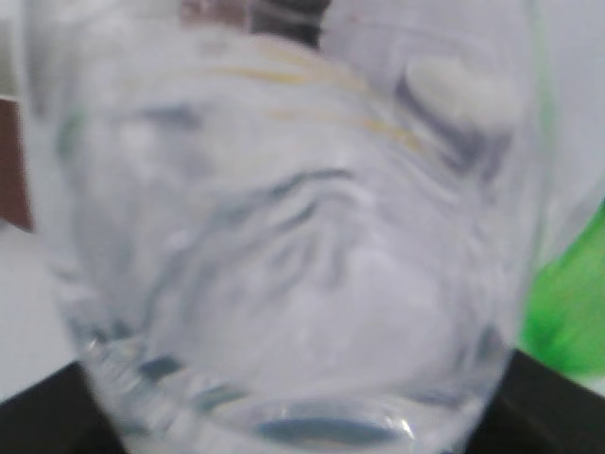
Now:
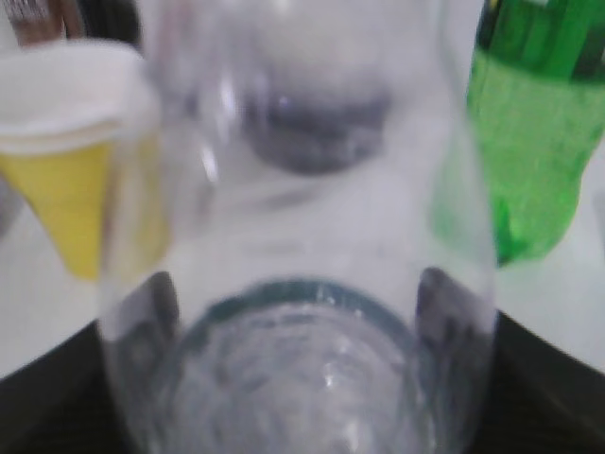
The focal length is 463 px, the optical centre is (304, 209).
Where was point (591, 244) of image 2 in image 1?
out of view
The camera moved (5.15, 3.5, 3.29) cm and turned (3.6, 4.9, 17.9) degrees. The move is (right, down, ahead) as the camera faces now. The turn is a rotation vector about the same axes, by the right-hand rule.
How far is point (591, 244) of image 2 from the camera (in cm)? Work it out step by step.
Match in image 1: out of view, so can't triangulate
Depth by eye: about 18.0 cm
